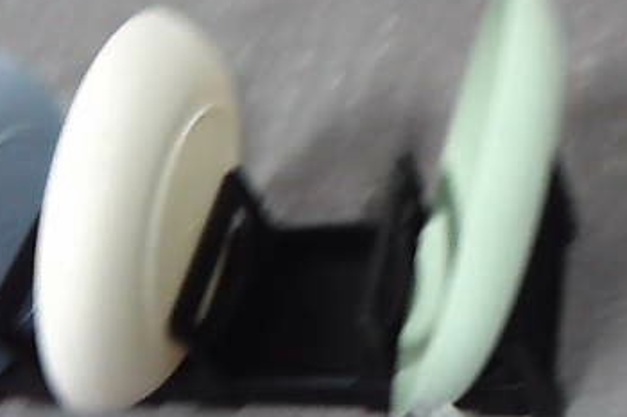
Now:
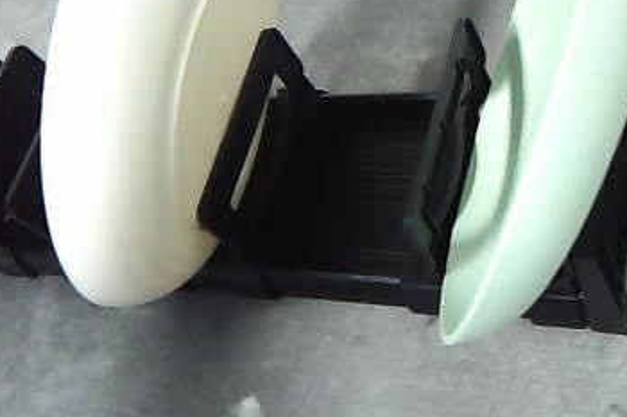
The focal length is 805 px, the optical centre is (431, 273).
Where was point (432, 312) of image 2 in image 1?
[385, 408]
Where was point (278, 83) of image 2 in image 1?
[239, 217]
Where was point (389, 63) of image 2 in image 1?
[338, 199]
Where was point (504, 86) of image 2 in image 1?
[439, 215]
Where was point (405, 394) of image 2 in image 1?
out of view
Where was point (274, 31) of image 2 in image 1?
[241, 169]
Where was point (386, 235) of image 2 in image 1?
[341, 346]
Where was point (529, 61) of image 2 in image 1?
[463, 191]
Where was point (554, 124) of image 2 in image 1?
[487, 217]
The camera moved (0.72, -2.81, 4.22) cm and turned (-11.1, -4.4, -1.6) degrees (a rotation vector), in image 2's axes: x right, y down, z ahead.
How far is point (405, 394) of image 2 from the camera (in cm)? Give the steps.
Same point in image 1: out of view, so can't triangulate
Depth: about 36.7 cm
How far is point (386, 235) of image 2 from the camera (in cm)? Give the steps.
Same point in image 1: (341, 346)
Lens distortion: small
Without the rotation = (341, 346) rotated by (11.1, 4.4, 1.6) degrees = (403, 188)
Disparity in y = 188 - 235 = -47 px
Pixels from centre = 188 - 273 = -85 px
Depth = (focal length * move down - pixels from centre * move ahead) / disparity = (805 * (-2.81) - (-85) * 4.22) / (-47) = (-2262.05 - (-358.7)) / (-47) = -1903.35 / (-47) = 40.5 cm
